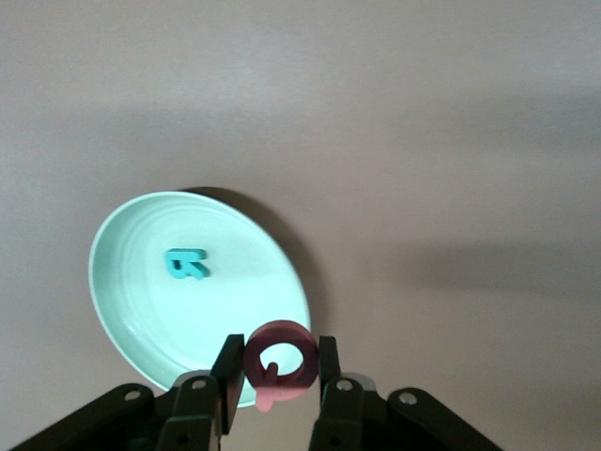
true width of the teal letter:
3 cm
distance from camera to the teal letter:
30 cm
